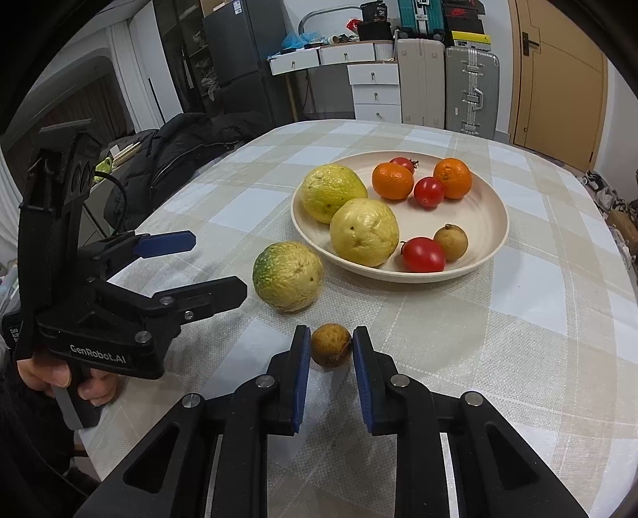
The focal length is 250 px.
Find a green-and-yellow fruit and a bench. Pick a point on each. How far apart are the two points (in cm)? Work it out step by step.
Green-and-yellow fruit: at (288, 276), depth ~ 13.7 cm
Bench: at (518, 319), depth ~ 13.3 cm
Offset across the image ~ 16.0 cm
Depth offset = 13.7 - 13.3 = 0.4 cm
Distance = sqrt(offset across the image**2 + depth offset**2) = sqrt(16.0**2 + 0.4**2) = 16.0 cm
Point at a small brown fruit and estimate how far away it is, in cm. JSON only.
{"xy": [331, 350], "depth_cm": 11.9}
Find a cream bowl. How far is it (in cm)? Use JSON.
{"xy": [497, 223], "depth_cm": 17.4}
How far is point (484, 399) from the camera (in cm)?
6.2
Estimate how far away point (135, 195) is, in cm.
51.4
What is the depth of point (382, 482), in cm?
8.9
